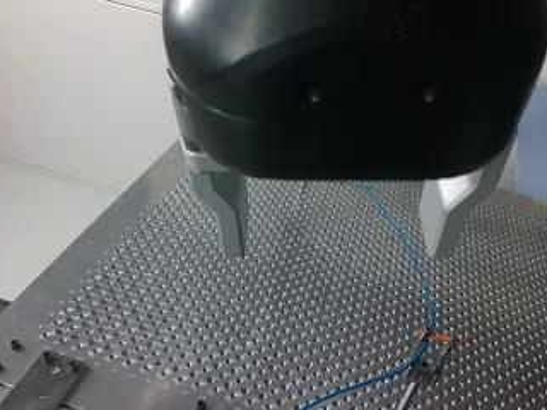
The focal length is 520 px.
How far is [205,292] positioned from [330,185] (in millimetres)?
364

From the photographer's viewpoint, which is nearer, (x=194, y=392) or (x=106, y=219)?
(x=194, y=392)

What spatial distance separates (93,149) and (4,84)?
14.04 inches

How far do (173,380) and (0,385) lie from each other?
16.9 cm

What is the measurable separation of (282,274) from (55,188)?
1492 mm

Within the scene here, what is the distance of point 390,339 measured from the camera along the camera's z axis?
65.9 centimetres

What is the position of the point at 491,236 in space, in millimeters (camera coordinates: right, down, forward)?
(380, 55, 889)

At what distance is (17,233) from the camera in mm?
1745

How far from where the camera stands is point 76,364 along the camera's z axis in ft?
1.818

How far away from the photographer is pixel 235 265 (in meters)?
0.730

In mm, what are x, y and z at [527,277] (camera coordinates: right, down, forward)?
(404, 116, 808)

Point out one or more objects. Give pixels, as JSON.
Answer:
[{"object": "cable", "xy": [424, 282]}, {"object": "clip", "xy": [429, 349]}]

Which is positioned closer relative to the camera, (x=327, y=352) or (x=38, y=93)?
(x=327, y=352)

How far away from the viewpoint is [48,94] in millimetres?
1818

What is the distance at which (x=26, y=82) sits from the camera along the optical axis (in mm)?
1817

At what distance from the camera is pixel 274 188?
907 mm

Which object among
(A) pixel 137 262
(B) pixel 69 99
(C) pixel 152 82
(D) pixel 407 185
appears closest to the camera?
(A) pixel 137 262

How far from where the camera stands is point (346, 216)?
0.872 m
